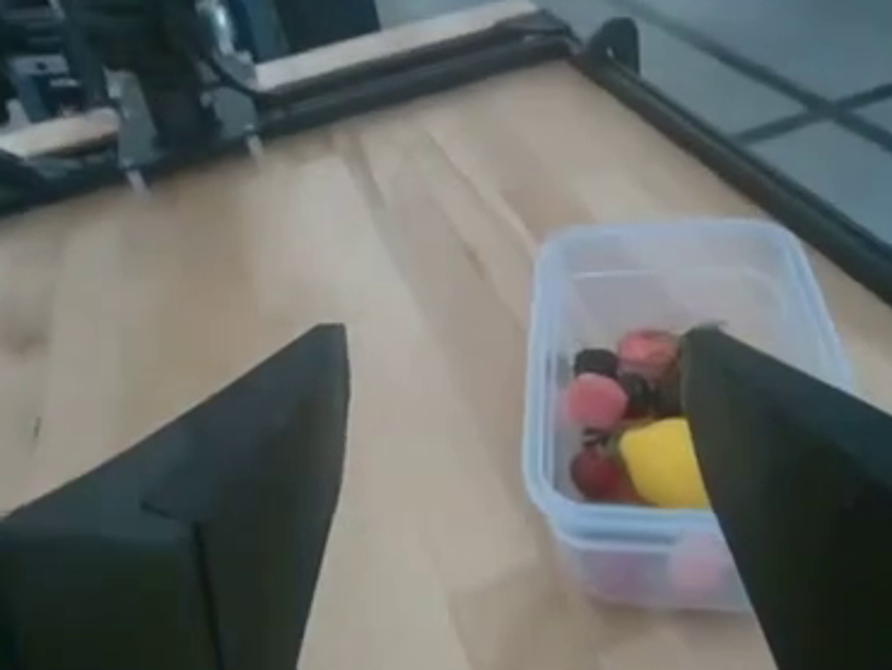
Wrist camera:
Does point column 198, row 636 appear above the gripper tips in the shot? no
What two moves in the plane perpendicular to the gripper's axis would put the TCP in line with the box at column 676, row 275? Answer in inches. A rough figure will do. 4 in right, 4 in down
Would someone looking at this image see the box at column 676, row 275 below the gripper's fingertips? no
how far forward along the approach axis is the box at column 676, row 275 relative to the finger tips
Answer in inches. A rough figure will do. about 11 in
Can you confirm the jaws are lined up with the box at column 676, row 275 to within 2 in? no
